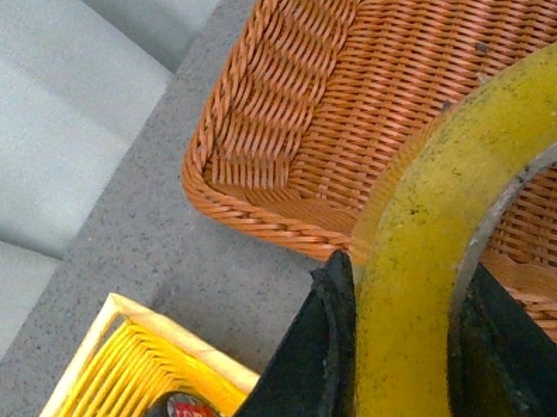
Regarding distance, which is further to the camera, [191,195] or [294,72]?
[294,72]

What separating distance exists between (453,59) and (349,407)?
0.290 metres

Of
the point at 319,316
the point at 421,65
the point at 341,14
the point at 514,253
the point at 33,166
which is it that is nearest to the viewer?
the point at 319,316

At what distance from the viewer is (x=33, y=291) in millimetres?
430

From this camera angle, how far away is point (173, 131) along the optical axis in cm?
43.5

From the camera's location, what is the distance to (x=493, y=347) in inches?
2.91

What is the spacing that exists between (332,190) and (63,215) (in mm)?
215

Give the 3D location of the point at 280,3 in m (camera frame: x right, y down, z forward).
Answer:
(0.001, -0.128, 0.344)

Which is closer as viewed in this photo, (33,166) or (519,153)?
(519,153)

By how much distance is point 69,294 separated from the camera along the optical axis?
42.1cm

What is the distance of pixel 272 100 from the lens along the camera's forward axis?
34.8 cm

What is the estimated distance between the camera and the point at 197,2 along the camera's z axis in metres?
0.465

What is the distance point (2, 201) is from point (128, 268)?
3.71 inches

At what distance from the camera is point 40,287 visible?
1.421 ft

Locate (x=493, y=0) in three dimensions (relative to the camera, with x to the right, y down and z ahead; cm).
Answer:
(13.2, -12.8, 32.6)

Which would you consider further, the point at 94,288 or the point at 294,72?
the point at 94,288

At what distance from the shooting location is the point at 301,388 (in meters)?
0.069

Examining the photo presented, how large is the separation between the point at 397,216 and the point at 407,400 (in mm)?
27

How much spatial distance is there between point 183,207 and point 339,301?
1.074 ft

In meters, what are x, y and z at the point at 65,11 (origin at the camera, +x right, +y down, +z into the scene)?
(-0.140, -0.131, 0.381)

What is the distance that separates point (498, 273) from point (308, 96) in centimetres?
17.3

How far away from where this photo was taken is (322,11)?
0.363 m

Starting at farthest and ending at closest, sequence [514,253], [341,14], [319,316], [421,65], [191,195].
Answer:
[341,14]
[421,65]
[191,195]
[514,253]
[319,316]
